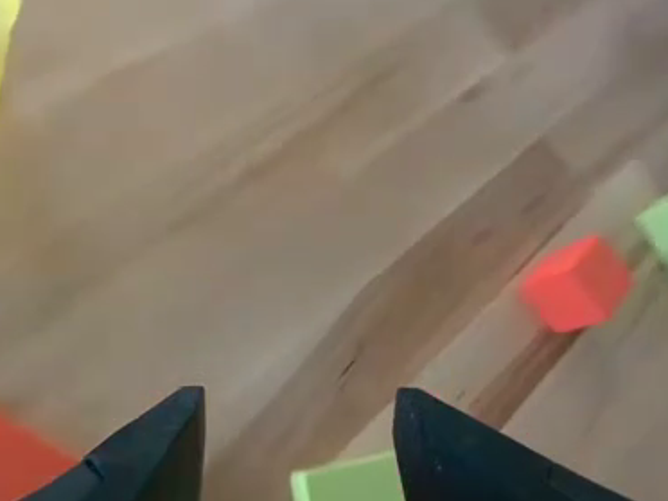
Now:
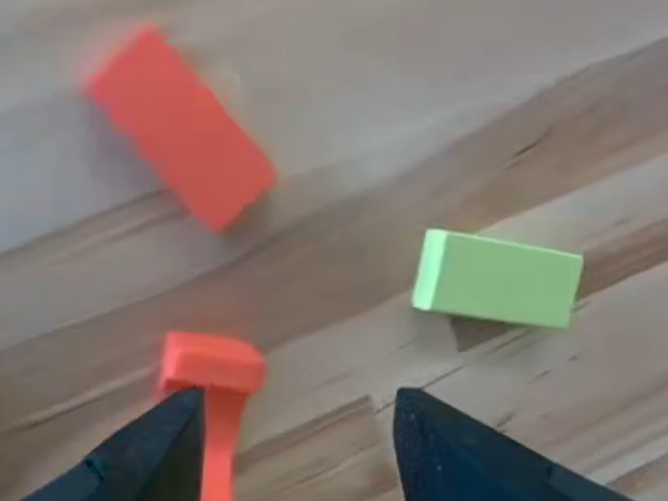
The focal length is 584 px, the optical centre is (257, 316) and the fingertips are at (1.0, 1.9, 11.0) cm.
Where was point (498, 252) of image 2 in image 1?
[353, 474]
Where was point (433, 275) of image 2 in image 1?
out of view
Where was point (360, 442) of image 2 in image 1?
out of view
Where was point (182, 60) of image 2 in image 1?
out of view
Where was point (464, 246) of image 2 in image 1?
[323, 481]
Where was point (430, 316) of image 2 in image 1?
out of view
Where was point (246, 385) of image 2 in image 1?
out of view
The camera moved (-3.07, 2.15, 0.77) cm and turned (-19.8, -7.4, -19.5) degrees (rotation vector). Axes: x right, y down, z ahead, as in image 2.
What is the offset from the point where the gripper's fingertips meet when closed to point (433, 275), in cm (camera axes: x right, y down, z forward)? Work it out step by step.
In image 1: out of view, so can't triangulate
Depth: about 21.2 cm
Right of the camera = (x - centre x) * depth / focal length = (433 - 257) * 21.2 / 584 = 6.4 cm
Down from the camera = (y - centre y) * depth / focal length = (275 - 316) * 21.2 / 584 = -1.5 cm
From the fingertips = (right, down, depth) - fingertips = (6.4, -1.5, 21.2) - (1.0, 1.9, 11.0) = (5.4, -3.4, 10.2) cm
Would closing now pinch that exact spot? no
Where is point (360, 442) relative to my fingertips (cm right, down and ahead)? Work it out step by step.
In image 1: out of view, so can't triangulate
Depth: about 23.0 cm
Right of the camera = (x - centre x) * depth / focal length = (360 - 257) * 23.0 / 584 = 4.1 cm
Down from the camera = (y - centre y) * depth / focal length = (442 - 316) * 23.0 / 584 = 5.0 cm
From the fingertips = (right, down, depth) - fingertips = (4.1, 5.0, 23.0) - (1.0, 1.9, 11.0) = (3.1, 3.1, 12.0) cm
Would closing now pinch that exact spot? no
